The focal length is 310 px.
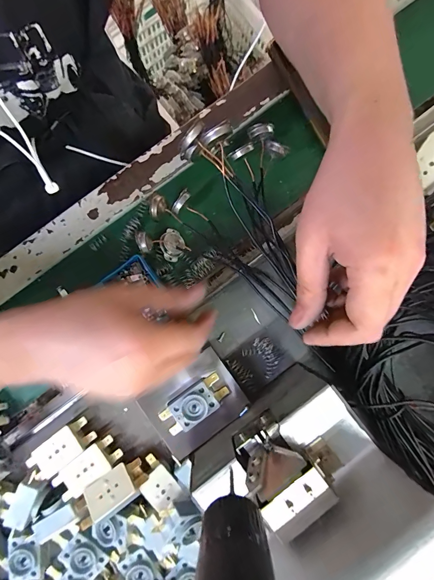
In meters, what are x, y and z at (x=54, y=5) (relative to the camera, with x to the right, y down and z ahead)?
(-0.103, -0.179, 0.197)

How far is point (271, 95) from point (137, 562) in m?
0.472

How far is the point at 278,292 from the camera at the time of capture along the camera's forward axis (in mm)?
298

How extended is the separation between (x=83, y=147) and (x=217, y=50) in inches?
26.76

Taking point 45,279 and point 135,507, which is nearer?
point 135,507

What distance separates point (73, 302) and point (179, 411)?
0.126m

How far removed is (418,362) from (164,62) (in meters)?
0.875

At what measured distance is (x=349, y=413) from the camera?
222mm

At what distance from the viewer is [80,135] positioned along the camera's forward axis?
1.034ft

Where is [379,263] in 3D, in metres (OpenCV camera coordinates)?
(0.083, -0.014, 0.161)

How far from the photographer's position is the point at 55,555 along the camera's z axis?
286mm

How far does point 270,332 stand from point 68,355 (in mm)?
179

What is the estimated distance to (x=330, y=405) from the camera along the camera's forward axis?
22.2cm

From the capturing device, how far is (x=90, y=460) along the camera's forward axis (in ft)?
0.884

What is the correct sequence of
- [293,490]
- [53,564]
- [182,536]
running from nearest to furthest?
[293,490]
[182,536]
[53,564]

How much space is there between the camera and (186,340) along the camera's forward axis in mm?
215

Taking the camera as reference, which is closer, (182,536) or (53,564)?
(182,536)

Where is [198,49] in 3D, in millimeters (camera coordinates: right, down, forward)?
(-49, -623, 807)

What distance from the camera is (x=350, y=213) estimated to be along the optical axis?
0.553 ft

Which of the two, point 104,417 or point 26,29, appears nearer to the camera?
point 26,29

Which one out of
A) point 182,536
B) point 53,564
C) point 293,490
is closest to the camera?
point 293,490

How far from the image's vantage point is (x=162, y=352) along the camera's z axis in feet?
0.673

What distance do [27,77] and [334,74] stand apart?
20.5cm
